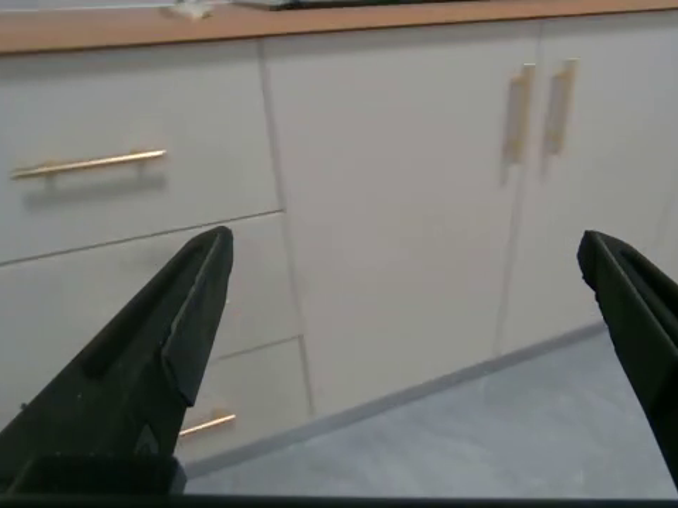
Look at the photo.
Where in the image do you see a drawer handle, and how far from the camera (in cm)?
(88,164), 51.8 cm

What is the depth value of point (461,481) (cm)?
86.0 cm.

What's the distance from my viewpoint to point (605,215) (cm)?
88.7 cm.

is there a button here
Nope.

